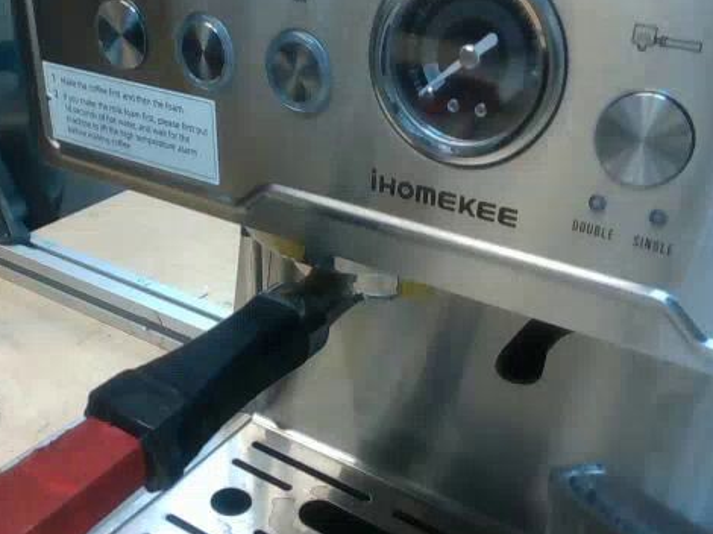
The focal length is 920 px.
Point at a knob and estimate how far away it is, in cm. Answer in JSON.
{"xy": [643, 137], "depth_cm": 19.3}
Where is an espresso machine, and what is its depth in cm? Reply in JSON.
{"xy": [325, 134], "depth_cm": 23.9}
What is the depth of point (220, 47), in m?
0.25
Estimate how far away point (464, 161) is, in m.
0.22
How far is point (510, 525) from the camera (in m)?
0.40
